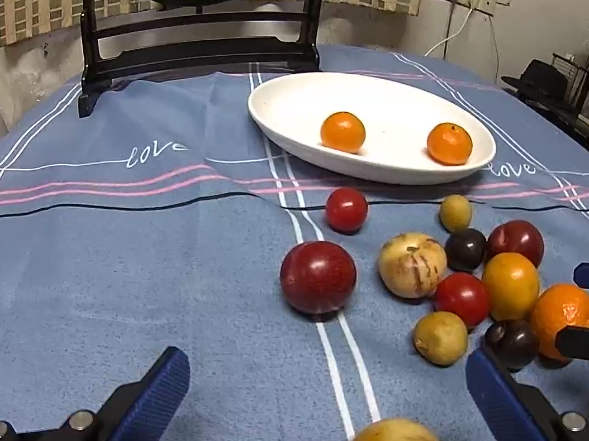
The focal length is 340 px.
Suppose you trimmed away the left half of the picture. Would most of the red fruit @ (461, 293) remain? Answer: yes
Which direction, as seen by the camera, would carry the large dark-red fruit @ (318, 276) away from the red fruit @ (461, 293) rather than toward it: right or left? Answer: left
